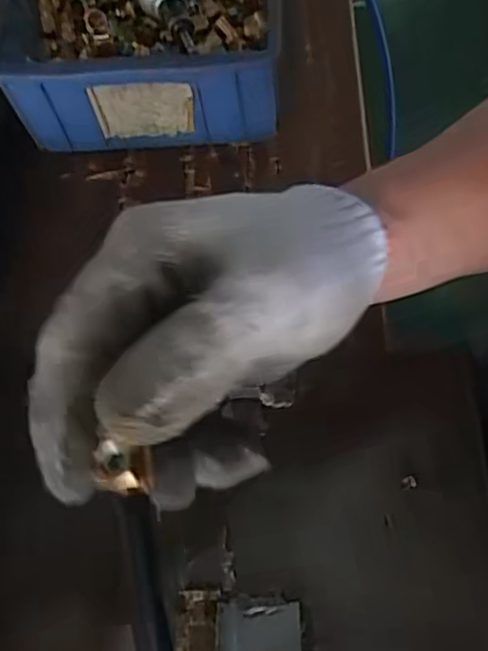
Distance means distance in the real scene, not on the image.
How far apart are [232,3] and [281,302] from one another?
358mm

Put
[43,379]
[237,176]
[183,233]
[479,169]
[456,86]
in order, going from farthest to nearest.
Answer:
[456,86] → [237,176] → [479,169] → [183,233] → [43,379]

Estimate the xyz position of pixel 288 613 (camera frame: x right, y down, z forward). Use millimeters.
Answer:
(22, 145, 307)

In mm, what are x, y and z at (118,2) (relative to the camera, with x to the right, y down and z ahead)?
(-93, -242, 475)

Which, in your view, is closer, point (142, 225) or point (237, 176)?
point (142, 225)

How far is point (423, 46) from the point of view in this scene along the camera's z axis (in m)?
0.73

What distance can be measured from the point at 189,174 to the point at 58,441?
33.9 cm

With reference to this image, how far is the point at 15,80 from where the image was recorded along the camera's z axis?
1.400ft

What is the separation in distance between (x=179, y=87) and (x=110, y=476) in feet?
1.09

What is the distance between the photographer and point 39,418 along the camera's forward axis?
17.8 centimetres

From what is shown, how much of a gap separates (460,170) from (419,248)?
1.74 inches

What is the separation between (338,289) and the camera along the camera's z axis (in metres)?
0.20

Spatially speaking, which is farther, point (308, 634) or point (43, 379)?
point (308, 634)

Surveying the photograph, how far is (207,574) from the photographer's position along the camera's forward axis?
1.063 ft

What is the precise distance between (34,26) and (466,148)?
34.2 cm

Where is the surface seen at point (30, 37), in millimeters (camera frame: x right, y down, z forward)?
(-150, -204, 453)

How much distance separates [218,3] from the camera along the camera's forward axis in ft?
1.50

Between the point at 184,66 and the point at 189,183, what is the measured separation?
0.298 feet

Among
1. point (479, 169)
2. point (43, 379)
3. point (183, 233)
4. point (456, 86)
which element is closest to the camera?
point (43, 379)

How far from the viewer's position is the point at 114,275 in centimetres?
19.3

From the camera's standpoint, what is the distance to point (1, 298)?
44.9 cm

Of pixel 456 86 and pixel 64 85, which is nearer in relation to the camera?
pixel 64 85

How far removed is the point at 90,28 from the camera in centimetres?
47.4
